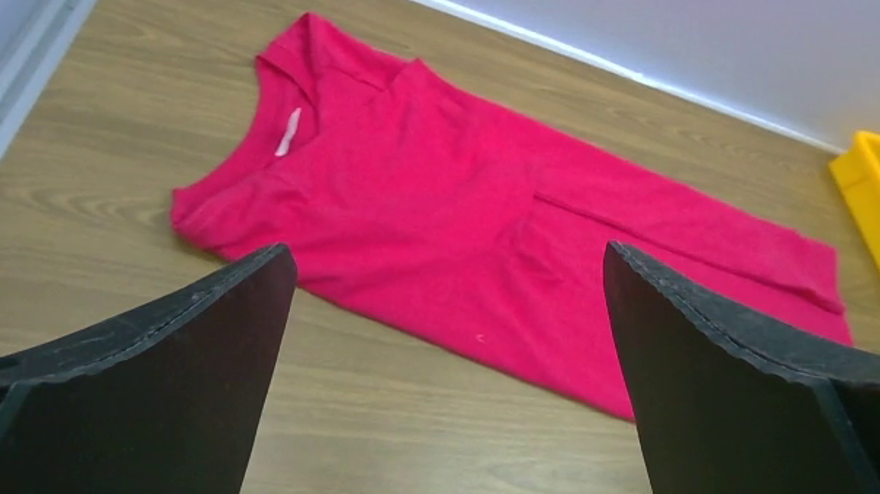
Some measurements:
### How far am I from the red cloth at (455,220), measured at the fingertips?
13 inches.

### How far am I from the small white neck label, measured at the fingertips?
14 inches.

